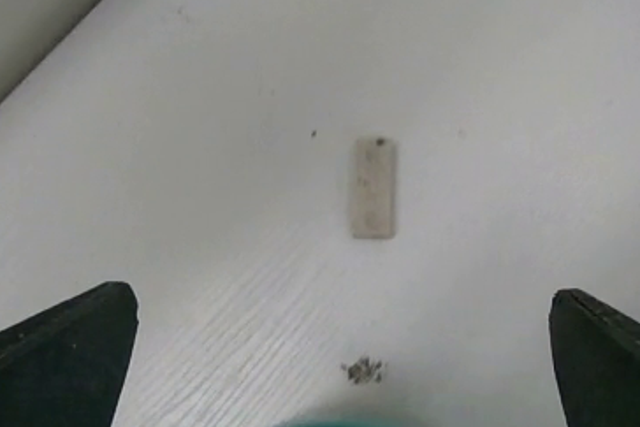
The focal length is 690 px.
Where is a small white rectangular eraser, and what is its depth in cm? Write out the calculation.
Pixel: (377, 153)
Endpoints: (372, 238), (374, 138)
Size in pixels = √((374 - 372)² + (238 - 138)²) = 100 px
True size ≈ 5.6 cm
Depth = focal length × true size / size in pixels = 690 × 5.6 / 100 = 38.6 cm
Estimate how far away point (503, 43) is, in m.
0.390
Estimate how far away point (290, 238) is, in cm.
37.6
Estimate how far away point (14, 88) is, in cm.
40.5
